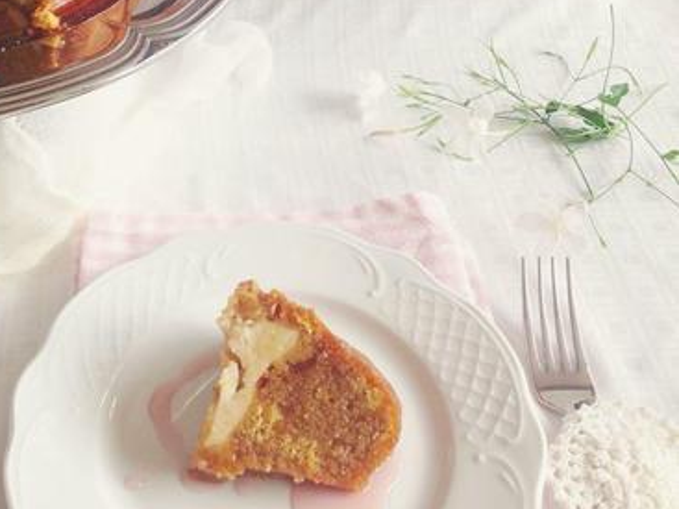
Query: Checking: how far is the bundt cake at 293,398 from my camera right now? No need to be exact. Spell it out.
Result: Seventy-nine centimetres
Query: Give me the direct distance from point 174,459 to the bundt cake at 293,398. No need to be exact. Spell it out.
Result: Six centimetres
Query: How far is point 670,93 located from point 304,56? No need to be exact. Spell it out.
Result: Twenty-one centimetres
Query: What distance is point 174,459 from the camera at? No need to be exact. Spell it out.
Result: Seventy-nine centimetres
